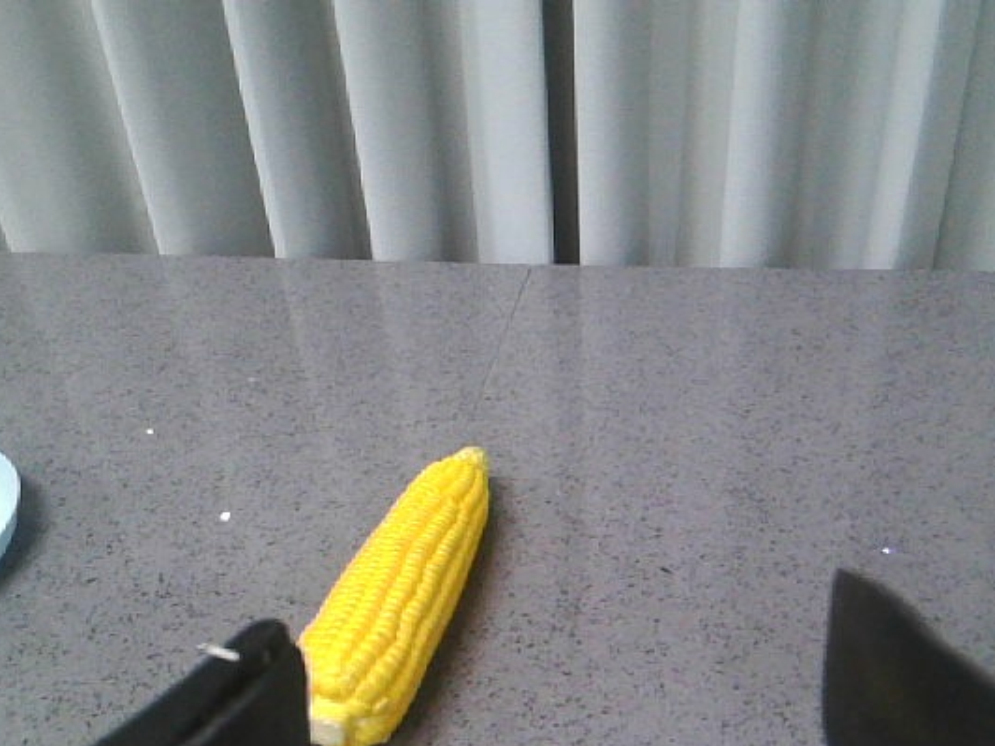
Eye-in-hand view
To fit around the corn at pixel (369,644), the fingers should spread 0.047 meters.
